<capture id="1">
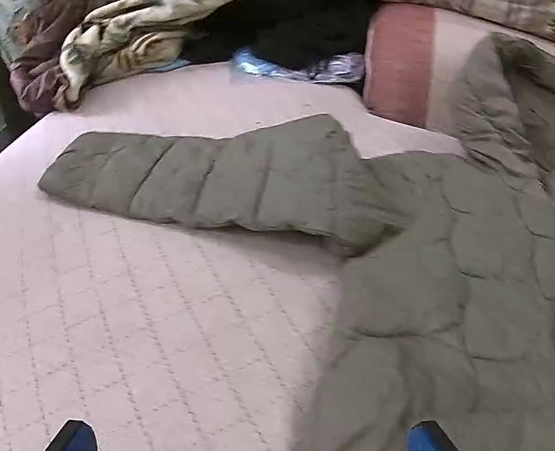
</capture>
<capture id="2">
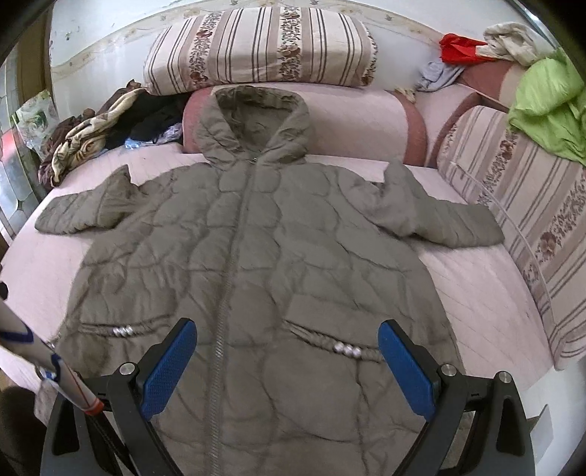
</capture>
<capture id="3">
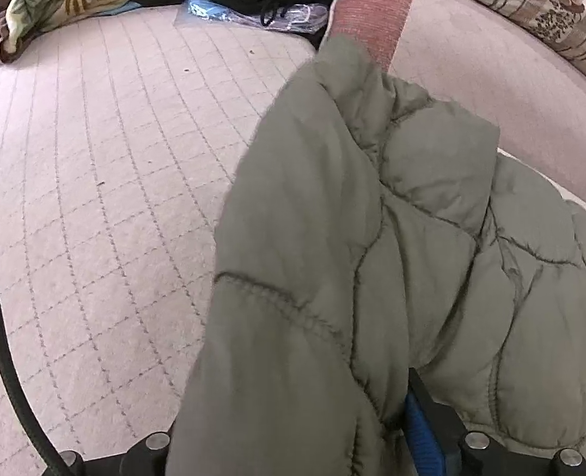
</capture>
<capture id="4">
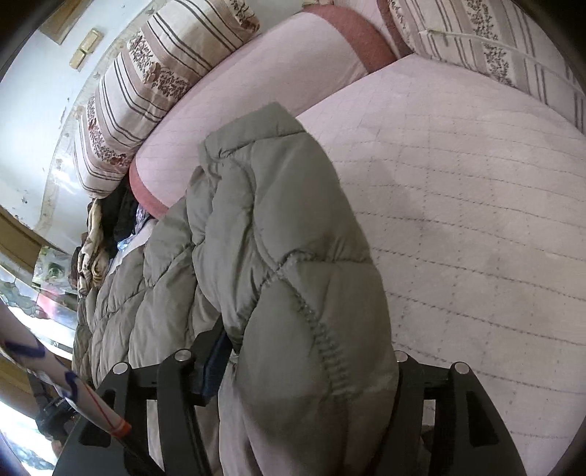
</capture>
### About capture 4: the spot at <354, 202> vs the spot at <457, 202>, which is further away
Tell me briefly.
Farther: the spot at <354, 202>

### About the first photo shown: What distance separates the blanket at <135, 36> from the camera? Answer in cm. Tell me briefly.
Roughly 69.1 cm.

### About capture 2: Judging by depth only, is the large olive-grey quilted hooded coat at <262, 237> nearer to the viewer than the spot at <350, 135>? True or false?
true

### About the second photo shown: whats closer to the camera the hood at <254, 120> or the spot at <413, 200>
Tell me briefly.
I'd say the spot at <413, 200>.

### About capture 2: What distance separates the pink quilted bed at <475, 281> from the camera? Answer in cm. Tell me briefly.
I'd estimate 32.6 cm.

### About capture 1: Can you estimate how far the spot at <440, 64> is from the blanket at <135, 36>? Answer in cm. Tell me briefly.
~53.7 cm

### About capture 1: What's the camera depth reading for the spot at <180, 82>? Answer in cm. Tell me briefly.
The depth is 67.6 cm.

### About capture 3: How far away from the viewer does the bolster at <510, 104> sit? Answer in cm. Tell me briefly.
Around 45.1 cm.

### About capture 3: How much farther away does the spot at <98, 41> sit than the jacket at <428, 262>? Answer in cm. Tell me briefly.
Just about 23.8 cm.

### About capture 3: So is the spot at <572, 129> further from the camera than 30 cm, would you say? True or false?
true

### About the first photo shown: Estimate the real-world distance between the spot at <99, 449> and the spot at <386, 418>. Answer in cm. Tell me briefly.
The distance is about 18.5 cm.

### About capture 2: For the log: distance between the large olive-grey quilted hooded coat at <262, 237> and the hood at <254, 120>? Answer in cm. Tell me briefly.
Just about 39.5 cm.

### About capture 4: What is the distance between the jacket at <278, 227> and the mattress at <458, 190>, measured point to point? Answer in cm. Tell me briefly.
Approximately 18.1 cm.

